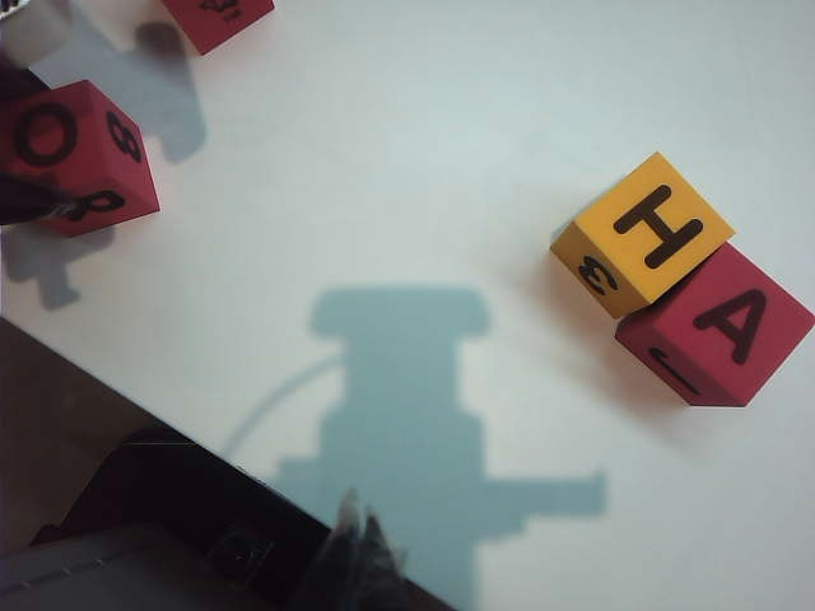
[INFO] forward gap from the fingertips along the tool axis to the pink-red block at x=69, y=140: 20 cm
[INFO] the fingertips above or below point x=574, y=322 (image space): Below
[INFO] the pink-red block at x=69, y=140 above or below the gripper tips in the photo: Above
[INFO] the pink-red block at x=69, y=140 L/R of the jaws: Left
